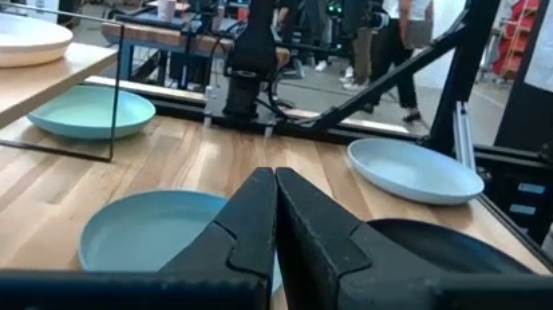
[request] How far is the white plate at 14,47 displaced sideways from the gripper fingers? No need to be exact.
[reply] 20 cm left.
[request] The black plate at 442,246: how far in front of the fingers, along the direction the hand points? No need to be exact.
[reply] ~29 cm.
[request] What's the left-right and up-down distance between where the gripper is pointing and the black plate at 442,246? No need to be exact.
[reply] 21 cm right / 24 cm down.
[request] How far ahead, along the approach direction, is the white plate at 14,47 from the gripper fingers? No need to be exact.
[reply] ~26 cm.
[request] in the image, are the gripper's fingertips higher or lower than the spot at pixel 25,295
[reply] Higher.
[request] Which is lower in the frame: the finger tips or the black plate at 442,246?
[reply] The black plate at 442,246.
